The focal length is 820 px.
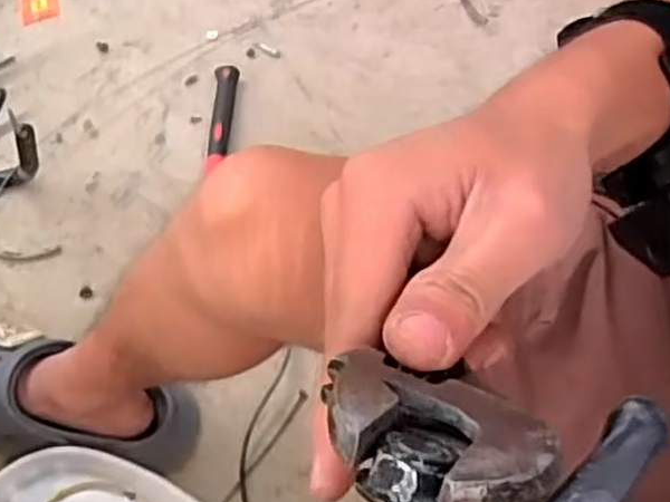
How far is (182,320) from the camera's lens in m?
0.501

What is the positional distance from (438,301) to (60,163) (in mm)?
788

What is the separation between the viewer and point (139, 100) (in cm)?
96.2

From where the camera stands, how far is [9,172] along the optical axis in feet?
2.938

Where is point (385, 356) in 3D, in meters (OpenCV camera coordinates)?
(0.012, 0.026, 0.210)

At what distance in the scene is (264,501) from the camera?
0.719m

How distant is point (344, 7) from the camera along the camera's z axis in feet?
3.412

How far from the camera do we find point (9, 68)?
0.996 meters

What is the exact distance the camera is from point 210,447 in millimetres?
749

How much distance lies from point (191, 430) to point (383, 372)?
22.74 inches

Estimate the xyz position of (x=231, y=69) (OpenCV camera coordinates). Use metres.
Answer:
(-0.125, -0.219, 0.959)

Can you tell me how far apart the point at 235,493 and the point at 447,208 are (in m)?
0.552

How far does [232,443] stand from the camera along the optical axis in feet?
2.469

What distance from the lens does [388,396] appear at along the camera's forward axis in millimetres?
192

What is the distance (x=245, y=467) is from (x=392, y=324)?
56.7cm

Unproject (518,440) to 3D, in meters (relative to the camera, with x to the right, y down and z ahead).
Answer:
(0.040, 0.040, 0.187)
